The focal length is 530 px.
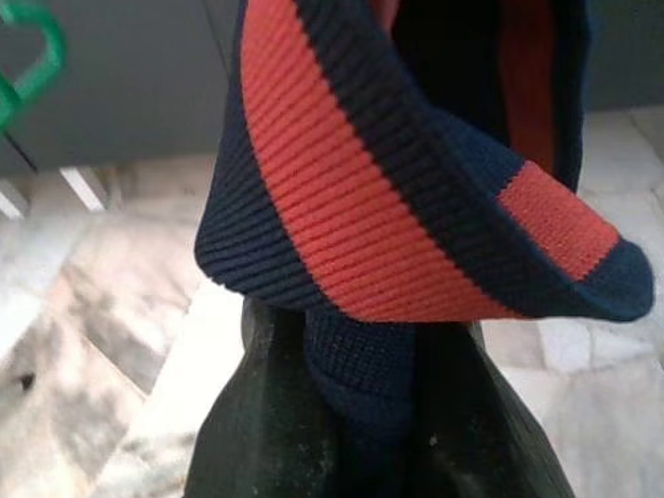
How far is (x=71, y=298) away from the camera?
3.203 feet

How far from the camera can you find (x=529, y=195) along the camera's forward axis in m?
0.063

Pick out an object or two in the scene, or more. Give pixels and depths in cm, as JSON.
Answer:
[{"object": "garment", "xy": [418, 166], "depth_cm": 5.4}]

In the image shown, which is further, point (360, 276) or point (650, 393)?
point (650, 393)

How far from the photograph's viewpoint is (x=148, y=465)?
0.783 m

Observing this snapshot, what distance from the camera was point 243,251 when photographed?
0.202ft

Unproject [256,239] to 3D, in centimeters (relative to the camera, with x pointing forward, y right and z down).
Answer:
(6.0, -0.8, -0.1)

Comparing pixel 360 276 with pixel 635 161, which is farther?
pixel 635 161

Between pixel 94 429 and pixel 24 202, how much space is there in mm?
537

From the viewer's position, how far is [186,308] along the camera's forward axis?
3.048ft

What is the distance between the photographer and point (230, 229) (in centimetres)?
6.3

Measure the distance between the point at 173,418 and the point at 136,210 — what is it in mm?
456

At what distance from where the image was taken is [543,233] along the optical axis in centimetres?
6.2

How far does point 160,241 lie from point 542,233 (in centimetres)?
102.6

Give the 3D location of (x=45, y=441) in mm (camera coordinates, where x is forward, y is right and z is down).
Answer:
(829, -463, 312)

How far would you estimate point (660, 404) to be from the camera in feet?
2.405

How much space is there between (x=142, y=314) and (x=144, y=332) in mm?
38

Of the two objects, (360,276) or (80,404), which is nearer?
(360,276)
